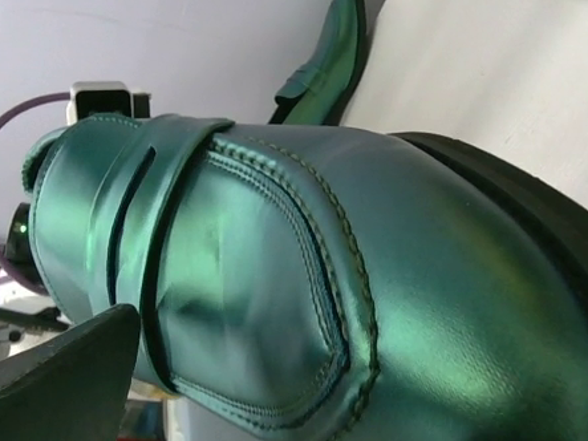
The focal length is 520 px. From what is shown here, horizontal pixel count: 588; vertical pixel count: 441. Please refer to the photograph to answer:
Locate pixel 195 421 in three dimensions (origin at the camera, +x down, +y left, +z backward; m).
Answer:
(0.382, 0.187, -0.973)

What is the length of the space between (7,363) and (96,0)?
0.71 m

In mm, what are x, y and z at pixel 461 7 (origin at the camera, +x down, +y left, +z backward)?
(-227, -179, -559)

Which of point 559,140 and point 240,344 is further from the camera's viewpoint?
point 559,140

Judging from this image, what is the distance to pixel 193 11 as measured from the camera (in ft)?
2.40

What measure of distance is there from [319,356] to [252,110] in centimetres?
76.6

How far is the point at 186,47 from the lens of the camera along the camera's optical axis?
2.492 feet

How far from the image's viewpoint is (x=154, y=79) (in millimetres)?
779

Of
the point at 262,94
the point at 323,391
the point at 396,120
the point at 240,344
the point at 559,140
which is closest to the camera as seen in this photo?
the point at 323,391

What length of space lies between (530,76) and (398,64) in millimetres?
221

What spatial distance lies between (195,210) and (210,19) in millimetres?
670

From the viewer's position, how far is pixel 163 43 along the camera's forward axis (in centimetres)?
75.0

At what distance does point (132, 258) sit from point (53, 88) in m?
0.71

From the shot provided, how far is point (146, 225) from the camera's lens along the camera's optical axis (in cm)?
14.7

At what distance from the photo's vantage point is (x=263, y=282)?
12.0cm

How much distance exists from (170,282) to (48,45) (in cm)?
70.0

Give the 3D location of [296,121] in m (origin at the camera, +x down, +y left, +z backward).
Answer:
(-0.132, -0.004, -0.707)

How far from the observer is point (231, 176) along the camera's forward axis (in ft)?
0.44

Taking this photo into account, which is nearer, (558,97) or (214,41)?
(558,97)

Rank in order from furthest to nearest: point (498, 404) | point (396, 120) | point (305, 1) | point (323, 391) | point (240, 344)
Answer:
point (305, 1) → point (396, 120) → point (240, 344) → point (323, 391) → point (498, 404)

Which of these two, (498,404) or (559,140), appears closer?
(498,404)

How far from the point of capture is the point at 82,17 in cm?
70.9

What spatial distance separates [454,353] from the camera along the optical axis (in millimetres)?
88
